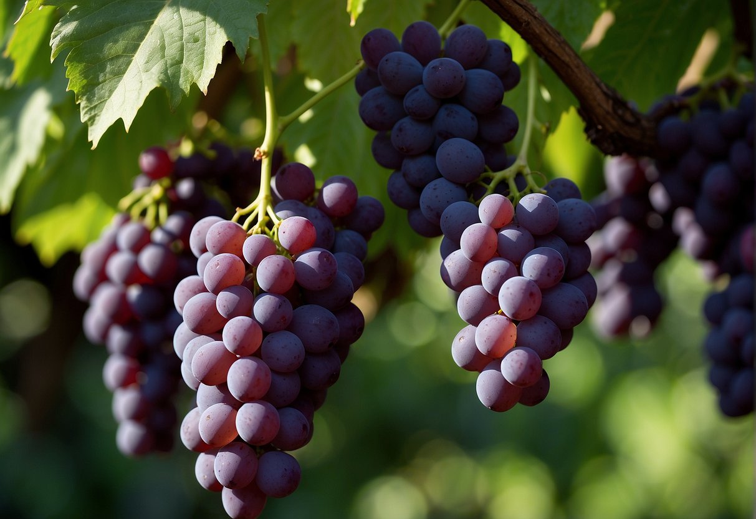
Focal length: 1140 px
how far away is the dark purple grape at pixel column 380, row 109 from the camera in this shot
Tell me briefly.
The depth is 46.7 centimeters.
Quick question, how long is the purple grape cluster at pixel column 148, row 291? Tell me briefly.
I make the purple grape cluster at pixel column 148, row 291 about 15.1 centimeters.
How wide is the dark purple grape at pixel column 380, row 109, so I know how far to open the claw? Tell me briefly.
roughly 1.8 centimeters
How far into the scene is the purple grape cluster at pixel column 148, row 291, counting from the camera? Tell me briefly.
It's roughly 56.2 centimeters from the lens.
How long is the green stem at pixel column 273, row 137, as best you can tell? Tell me briefly.
Roughly 8.8 centimeters at its longest.
